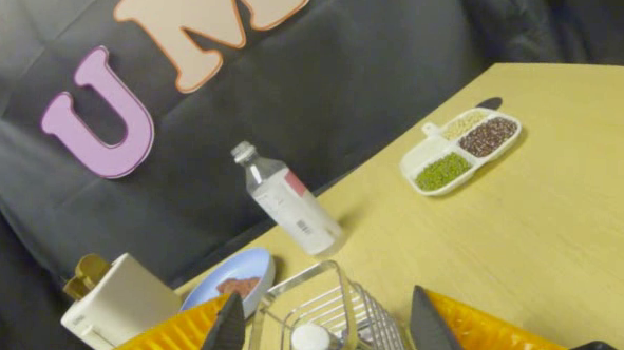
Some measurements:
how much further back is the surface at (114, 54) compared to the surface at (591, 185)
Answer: 0.422 meters.
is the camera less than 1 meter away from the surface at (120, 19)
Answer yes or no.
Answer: Yes.
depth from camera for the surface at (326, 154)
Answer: 0.735 meters.
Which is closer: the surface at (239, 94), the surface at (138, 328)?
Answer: The surface at (138, 328).
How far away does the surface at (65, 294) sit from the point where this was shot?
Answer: 0.776 meters.
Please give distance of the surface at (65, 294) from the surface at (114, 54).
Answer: 0.786 meters.
